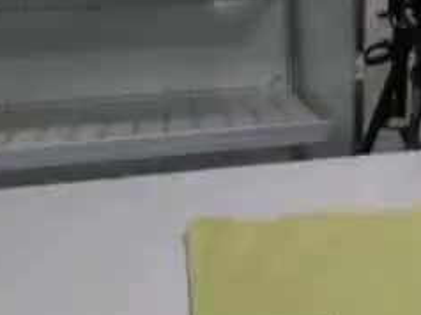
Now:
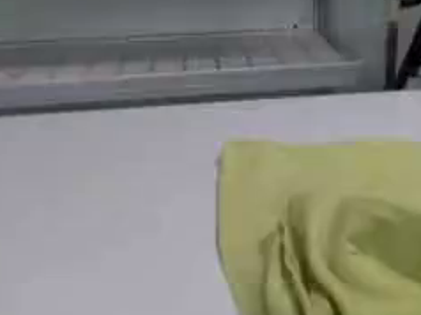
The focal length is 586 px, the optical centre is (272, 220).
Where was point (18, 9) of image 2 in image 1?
[5, 74]
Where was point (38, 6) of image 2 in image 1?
[24, 71]
